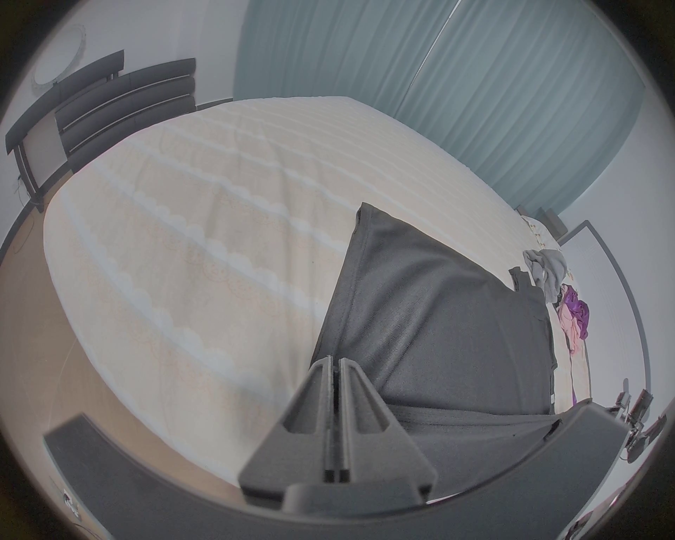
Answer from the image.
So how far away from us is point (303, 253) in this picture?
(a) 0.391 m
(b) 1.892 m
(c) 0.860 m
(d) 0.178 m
(d) 0.178 m

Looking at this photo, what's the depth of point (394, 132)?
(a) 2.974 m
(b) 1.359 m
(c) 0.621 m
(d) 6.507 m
(c) 0.621 m

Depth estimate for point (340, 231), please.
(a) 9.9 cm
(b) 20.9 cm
(b) 20.9 cm

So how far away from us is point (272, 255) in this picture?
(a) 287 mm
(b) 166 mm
(b) 166 mm

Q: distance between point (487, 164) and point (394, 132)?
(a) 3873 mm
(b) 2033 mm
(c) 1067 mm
(c) 1067 mm

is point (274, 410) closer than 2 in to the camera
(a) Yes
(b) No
(b) No

